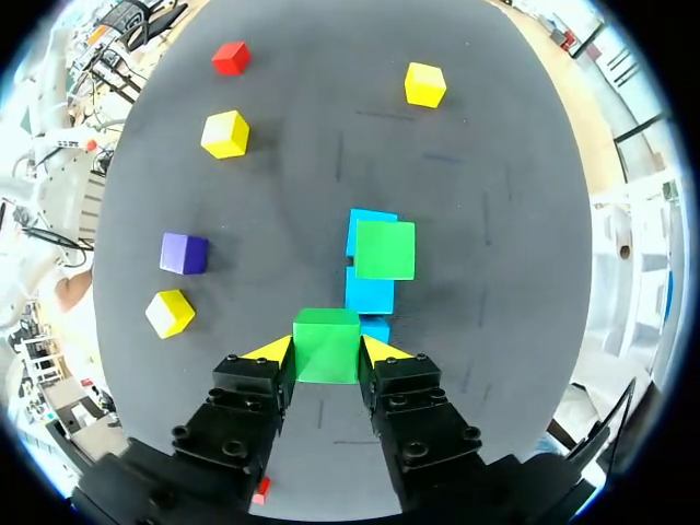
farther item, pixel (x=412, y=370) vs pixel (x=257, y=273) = pixel (x=257, y=273)
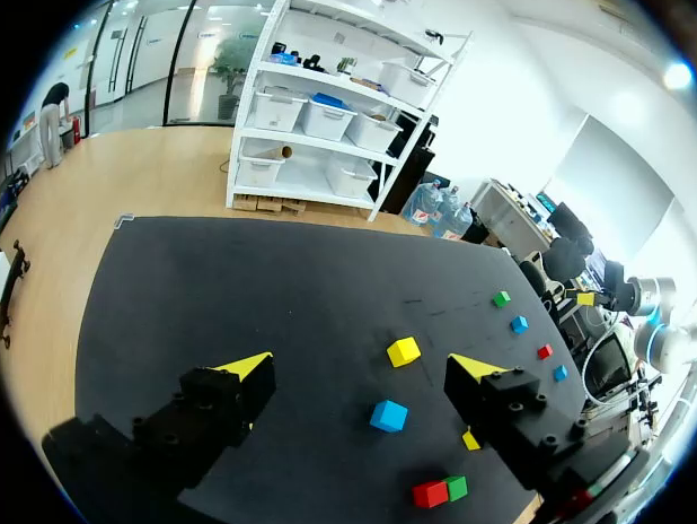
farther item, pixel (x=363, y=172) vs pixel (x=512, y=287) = pixel (x=363, y=172)
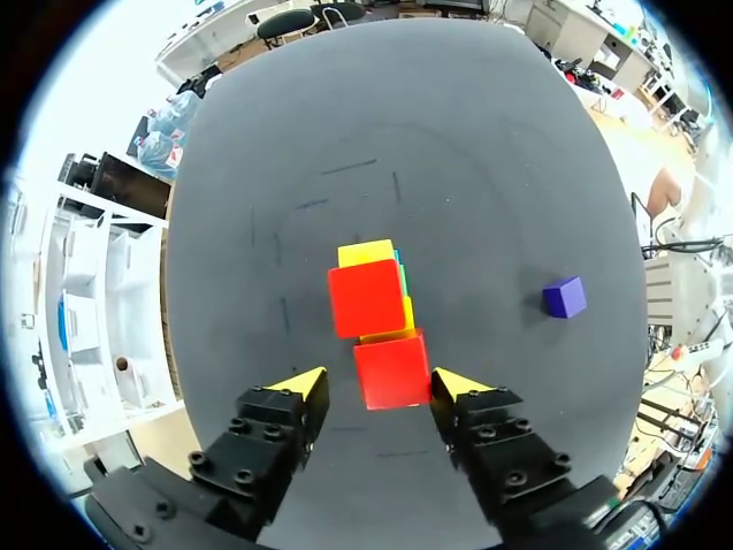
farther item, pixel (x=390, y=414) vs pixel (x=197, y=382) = pixel (x=197, y=382)
